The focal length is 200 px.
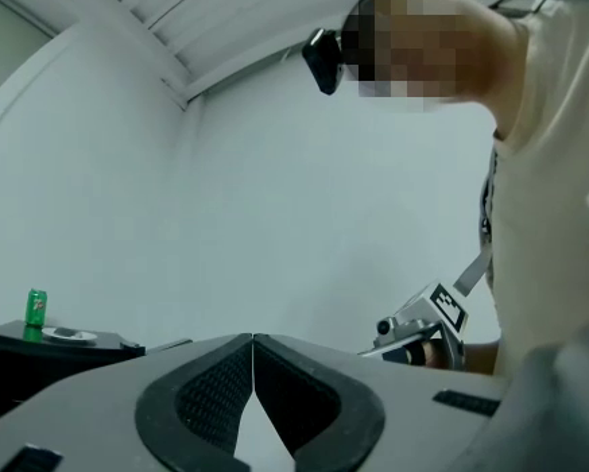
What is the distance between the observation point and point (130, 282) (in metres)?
0.725

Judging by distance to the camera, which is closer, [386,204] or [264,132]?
[386,204]

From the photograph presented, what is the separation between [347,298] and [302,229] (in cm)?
28.5

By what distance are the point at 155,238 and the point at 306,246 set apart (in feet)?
2.589

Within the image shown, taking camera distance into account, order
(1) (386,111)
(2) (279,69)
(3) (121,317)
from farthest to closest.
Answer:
(2) (279,69), (1) (386,111), (3) (121,317)

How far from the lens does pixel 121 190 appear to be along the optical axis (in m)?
0.748

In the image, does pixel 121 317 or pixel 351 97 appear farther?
pixel 351 97

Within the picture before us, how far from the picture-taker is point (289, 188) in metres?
0.833

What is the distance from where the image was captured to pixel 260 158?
0.934m

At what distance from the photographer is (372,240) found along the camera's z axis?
684 mm

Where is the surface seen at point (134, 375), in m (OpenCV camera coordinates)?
(-0.053, 0.051, 0.048)

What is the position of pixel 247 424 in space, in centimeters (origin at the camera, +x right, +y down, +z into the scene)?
(-12.2, 63.4, 52.5)

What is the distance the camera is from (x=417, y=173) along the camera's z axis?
720mm

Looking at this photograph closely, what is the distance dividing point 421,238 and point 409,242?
0.142 feet

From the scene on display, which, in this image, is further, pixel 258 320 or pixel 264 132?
pixel 264 132

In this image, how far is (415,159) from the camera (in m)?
0.738

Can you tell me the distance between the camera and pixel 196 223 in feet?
2.958

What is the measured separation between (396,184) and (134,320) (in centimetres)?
124.1

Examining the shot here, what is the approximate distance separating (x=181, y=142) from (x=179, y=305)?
103.8cm

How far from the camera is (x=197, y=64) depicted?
119.5cm

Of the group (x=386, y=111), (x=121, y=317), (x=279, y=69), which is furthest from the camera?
(x=279, y=69)

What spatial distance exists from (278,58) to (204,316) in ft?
5.678

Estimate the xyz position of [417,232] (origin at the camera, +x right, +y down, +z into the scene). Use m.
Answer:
(0.406, -0.011, 0.654)
